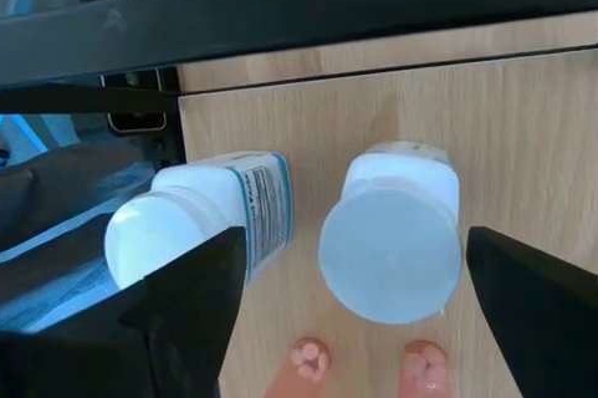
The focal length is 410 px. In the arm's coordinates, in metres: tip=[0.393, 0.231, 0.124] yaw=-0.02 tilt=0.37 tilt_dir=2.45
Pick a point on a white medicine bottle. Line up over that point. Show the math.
White medicine bottle: pixel (387, 250)
Going straight down, the gripper lands at: (362, 240)
Error right in the picture: about 0.007 m
Error up in the picture: about -0.002 m
Picture right, in the arm's axes = (cos(yaw), sin(yaw)) = (cos(-0.02), sin(-0.02)) = (1.000, -0.020)
Picture up, in the arm's axes = (-sin(yaw), cos(yaw)) = (0.020, 1.000)
Move = error right * picture right + error up * picture up = 0.007 * (1.000, -0.020) + (-0.002) * (0.020, 1.000) = (0.007, -0.002) m
Target = tip + move = (0.393, 0.231) + (0.007, -0.002) = (0.400, 0.229) m
Length of the move = sqrt(0.007^2 + (-0.002)^2) = 0.007 m
Lined up already (within 0.02 m)? 0.007 < 0.02, so yes
